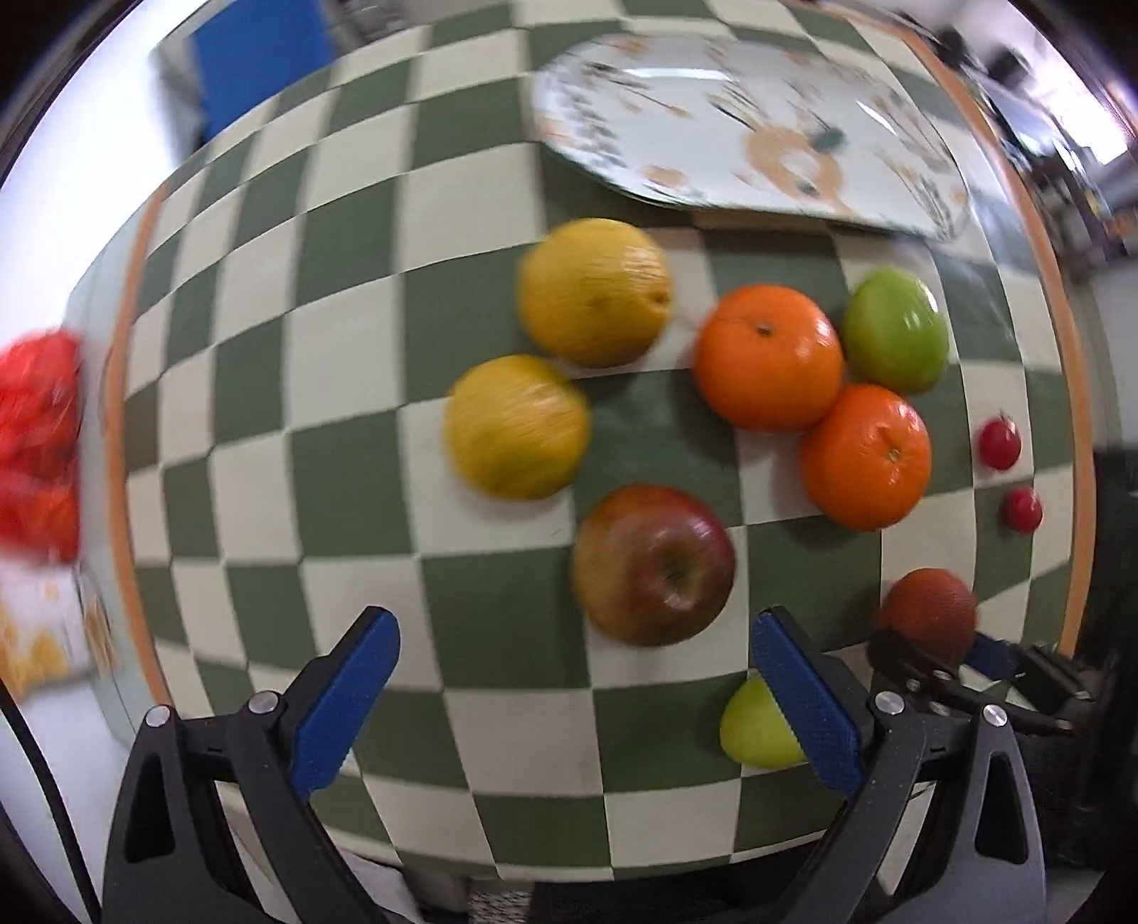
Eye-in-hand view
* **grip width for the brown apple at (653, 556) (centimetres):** 6.2
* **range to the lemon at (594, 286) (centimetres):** 14.6
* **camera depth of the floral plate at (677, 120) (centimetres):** 17.7
